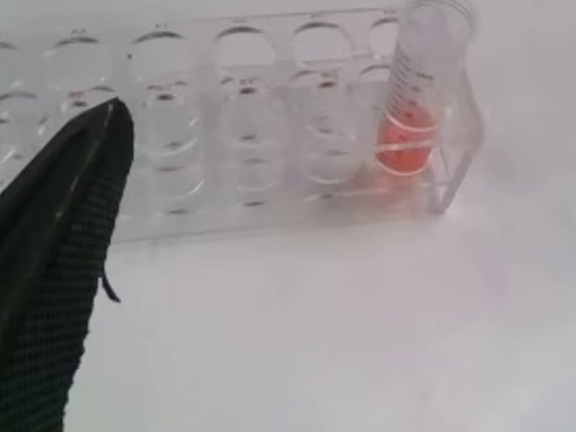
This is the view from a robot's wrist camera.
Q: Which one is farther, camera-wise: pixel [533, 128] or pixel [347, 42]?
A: pixel [533, 128]
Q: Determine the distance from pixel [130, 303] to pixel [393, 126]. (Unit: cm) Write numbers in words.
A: fourteen centimetres
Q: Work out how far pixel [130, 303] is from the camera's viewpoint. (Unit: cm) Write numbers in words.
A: thirty-two centimetres
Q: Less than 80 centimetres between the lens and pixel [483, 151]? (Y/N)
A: Y
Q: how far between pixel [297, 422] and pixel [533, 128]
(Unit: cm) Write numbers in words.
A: twenty-one centimetres
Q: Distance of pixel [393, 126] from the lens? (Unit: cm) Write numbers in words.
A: thirty centimetres
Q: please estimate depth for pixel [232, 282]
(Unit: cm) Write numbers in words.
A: thirty-two centimetres
